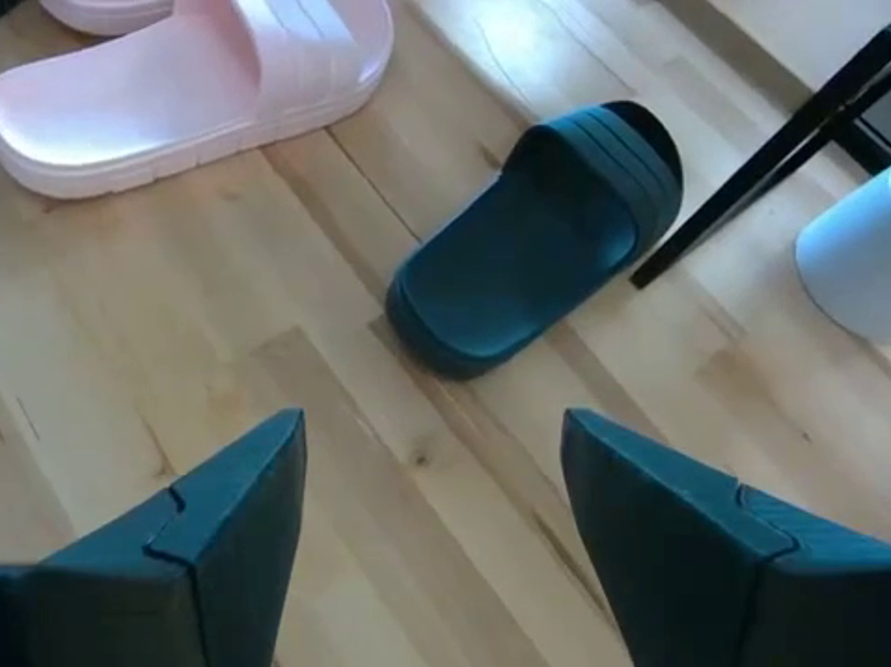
If the dark slide at x=575, y=211 drifted to the left in the image, would it gain clearance from the pink slide at x=248, y=71?
no
Tap the pink slide at x=248, y=71 on its side nearest the dark slide at x=575, y=211. Does it scoot left or right as the camera sees it?
left
